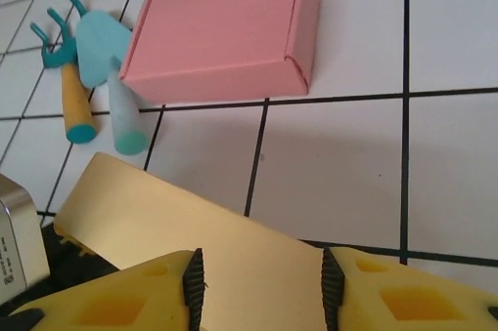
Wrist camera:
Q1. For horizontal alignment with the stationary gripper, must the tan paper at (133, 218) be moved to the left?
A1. No.

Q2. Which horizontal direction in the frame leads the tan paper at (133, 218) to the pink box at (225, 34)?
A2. Right.

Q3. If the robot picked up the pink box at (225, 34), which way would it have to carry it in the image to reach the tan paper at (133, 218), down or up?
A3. Down.

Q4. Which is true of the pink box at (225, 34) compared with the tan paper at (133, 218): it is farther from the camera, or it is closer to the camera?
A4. Farther.

